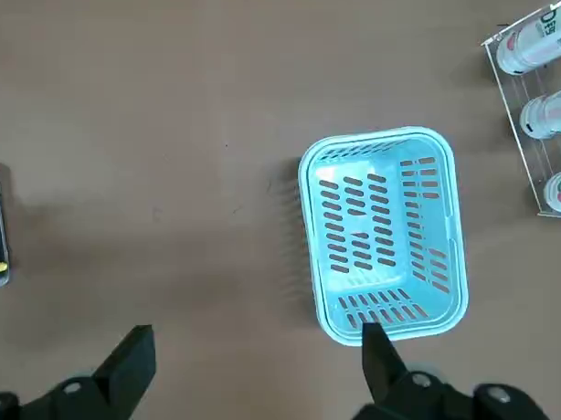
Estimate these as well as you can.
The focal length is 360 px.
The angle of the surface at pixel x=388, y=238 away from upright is 87 degrees.
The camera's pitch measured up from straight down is 5 degrees.
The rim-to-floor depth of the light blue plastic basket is 14.8 cm.
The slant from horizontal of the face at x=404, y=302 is 84 degrees.
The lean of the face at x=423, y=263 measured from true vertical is 6 degrees.
